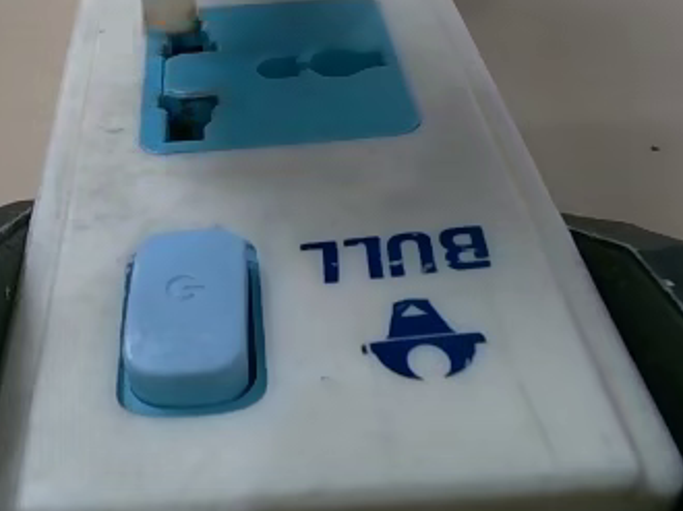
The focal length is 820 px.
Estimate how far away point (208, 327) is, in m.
0.07
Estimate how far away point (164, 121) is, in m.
0.09
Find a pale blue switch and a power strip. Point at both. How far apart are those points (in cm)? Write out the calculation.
Pale blue switch: pixel (187, 298), depth ≈ 7.0 cm
Power strip: pixel (446, 385), depth ≈ 6.5 cm
Gap in the image plane ≈ 2.2 cm
Depth gap = 7.0 − 6.5 = 0.5 cm
Total distance = √(gap in the image plane² + depth gap²) = √(2.2² + 0.5²) = 2.3 cm
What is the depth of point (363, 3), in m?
0.11
